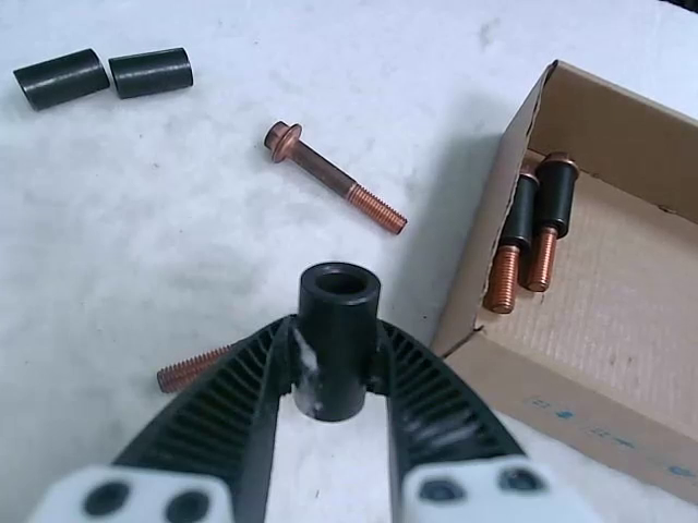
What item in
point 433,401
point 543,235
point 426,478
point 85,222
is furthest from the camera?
point 543,235

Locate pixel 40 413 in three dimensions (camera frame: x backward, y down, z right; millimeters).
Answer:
(-166, 51, -107)

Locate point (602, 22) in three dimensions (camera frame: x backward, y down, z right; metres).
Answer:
(-0.339, -0.165, 0.167)

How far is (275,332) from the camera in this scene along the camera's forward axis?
4.93 inches

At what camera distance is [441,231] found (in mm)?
232

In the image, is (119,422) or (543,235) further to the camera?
(543,235)

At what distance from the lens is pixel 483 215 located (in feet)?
0.73

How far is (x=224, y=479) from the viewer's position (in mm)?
80

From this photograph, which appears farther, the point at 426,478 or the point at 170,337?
the point at 170,337

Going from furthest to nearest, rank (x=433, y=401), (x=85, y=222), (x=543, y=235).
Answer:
(x=543, y=235) > (x=85, y=222) > (x=433, y=401)

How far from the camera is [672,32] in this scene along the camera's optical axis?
350 millimetres

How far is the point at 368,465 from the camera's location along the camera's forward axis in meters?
0.18

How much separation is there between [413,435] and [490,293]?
0.444ft

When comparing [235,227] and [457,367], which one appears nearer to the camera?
[457,367]

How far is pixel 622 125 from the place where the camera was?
23.5 centimetres

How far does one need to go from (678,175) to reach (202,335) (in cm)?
23.7

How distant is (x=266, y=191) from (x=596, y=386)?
15.3 cm

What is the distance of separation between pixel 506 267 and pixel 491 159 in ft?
0.23

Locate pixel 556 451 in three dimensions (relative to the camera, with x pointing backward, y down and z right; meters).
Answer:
(-0.193, 0.074, 0.077)

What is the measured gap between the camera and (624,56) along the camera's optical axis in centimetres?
32.4

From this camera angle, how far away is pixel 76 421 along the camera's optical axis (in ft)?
0.55

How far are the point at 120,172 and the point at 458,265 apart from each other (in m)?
0.15

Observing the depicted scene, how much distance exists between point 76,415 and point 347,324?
0.370 feet
